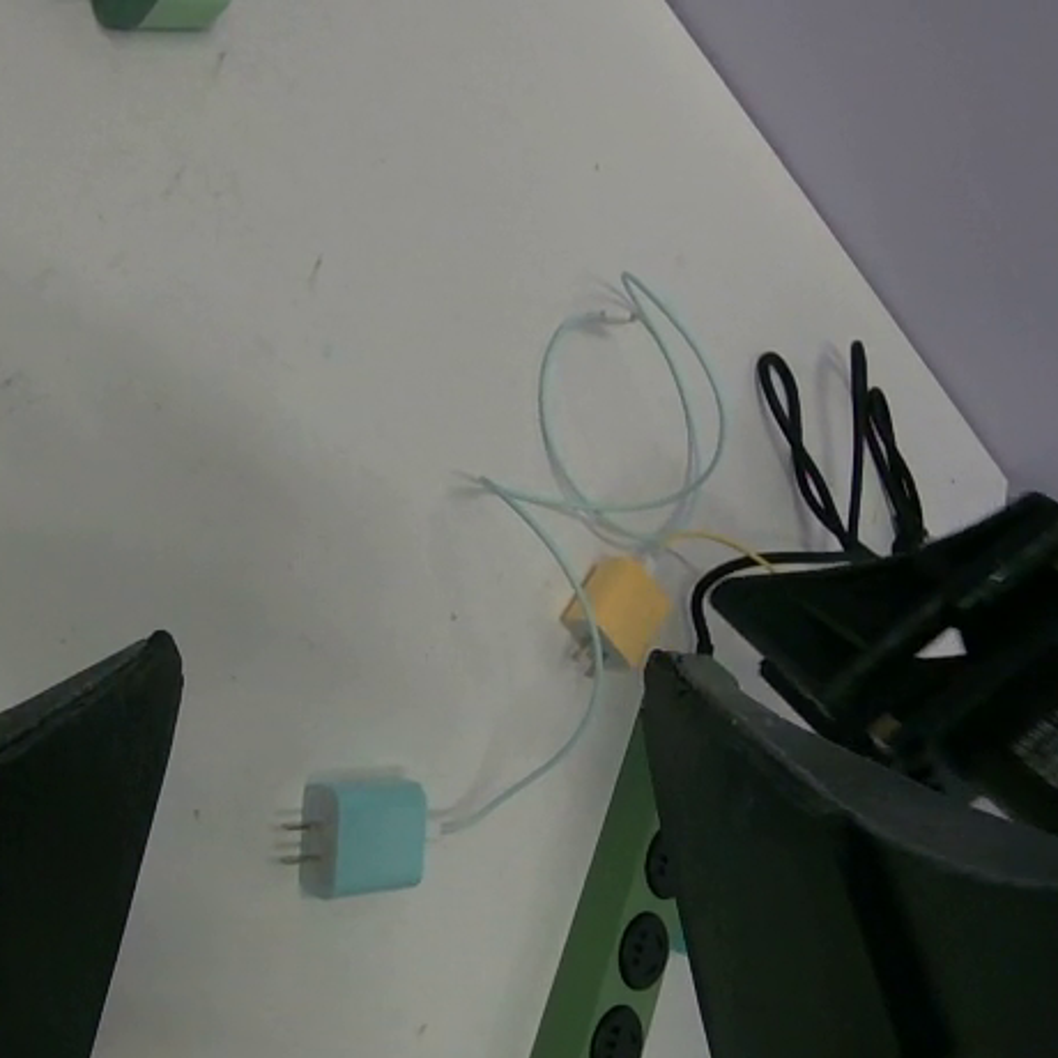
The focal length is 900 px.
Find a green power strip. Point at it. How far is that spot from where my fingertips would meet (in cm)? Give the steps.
Where the fingertips would meet: at (409, 665), depth ≈ 14.9 cm
Green power strip: at (615, 960), depth ≈ 42.8 cm
Ahead = object depth − fingertip depth = 42.8 − 14.9 = 27.9 cm
Right of the fingertips ≈ 8.7 cm
Down from the fingertips ≈ 17.5 cm
Straight-line distance = √(ahead² + right² + down²) = √(27.9² + 8.7² + 17.5²) = 34.1 cm
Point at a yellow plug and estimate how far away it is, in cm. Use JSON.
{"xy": [629, 603], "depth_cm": 45.0}
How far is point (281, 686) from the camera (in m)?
0.353
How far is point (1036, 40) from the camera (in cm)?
50.1
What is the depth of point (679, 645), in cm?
51.6
